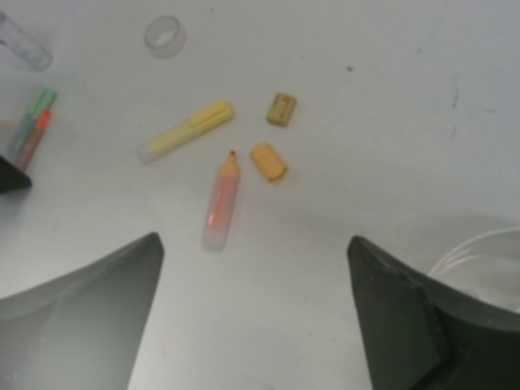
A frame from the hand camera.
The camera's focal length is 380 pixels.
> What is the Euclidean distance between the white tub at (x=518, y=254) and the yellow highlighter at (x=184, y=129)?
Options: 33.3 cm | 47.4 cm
33.3 cm
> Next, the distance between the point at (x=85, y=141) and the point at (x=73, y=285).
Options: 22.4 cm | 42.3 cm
42.3 cm
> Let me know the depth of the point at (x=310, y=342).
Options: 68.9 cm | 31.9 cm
31.9 cm
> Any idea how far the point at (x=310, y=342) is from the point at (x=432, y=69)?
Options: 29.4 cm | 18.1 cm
29.4 cm
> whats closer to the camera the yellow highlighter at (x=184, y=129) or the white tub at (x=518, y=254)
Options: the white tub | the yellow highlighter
the white tub
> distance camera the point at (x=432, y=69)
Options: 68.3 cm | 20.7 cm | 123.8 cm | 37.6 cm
37.6 cm
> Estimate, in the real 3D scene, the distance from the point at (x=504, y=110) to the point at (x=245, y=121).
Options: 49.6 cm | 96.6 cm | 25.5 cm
25.5 cm
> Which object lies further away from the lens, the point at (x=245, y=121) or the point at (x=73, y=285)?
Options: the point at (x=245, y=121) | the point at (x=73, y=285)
the point at (x=245, y=121)
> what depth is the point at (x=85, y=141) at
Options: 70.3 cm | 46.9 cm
46.9 cm
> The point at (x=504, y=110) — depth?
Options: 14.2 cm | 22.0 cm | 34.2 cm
34.2 cm
